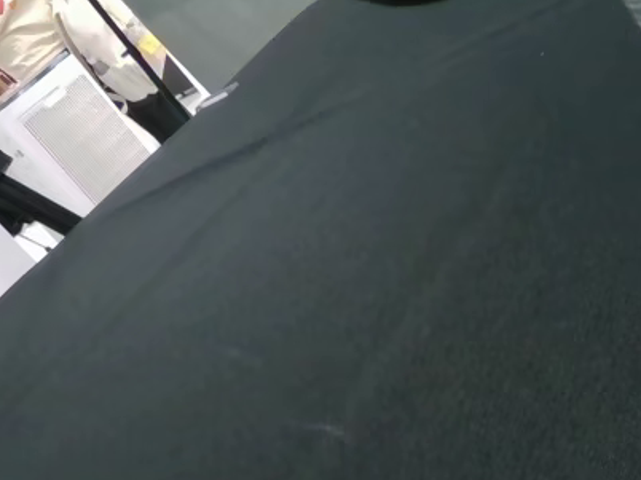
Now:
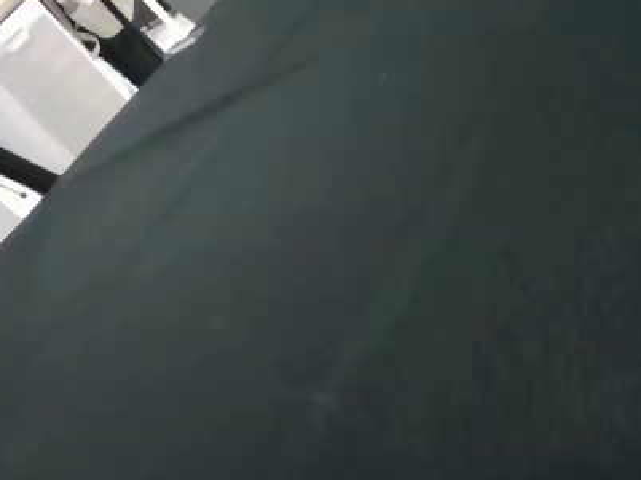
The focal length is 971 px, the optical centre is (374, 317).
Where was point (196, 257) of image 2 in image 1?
[211, 293]
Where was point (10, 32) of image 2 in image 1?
[47, 90]
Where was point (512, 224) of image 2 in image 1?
[537, 264]
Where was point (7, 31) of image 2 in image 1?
[43, 88]
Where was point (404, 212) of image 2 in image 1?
[425, 252]
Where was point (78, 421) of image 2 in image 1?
[77, 450]
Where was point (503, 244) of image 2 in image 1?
[526, 284]
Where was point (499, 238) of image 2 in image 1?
[523, 277]
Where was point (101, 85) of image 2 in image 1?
[131, 142]
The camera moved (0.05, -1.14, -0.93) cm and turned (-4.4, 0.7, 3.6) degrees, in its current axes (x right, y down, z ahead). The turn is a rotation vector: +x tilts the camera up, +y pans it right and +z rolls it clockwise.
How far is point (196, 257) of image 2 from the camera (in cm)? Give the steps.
Match in image 1: (211, 293)
Lens distortion: small
With the camera's turn undone = (211, 293) rotated by (4.4, -0.7, -3.6) degrees = (194, 229)
Disparity in y = 229 − 257 = -28 px
Pixels from centre = 229 − 317 = -88 px
Depth = (focal length × move down − pixels from centre × move ahead) ÷ disparity = (971 × (-1.14) − (-88) × (-0.93)) ÷ (-28) = (-1106.94 − 81.84) ÷ (-28) = -1188.78 ÷ (-28) = 42.5 cm
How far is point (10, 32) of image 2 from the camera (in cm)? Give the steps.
Match in image 1: (47, 90)
Lens distortion: small
With the camera's turn undone = (47, 90) rotated by (4.4, -0.7, -3.6) degrees = (11, 31)
Disparity in x = 11 − 10 = 1 px, too small to triangulate
Depth ≈ 254.5 cm
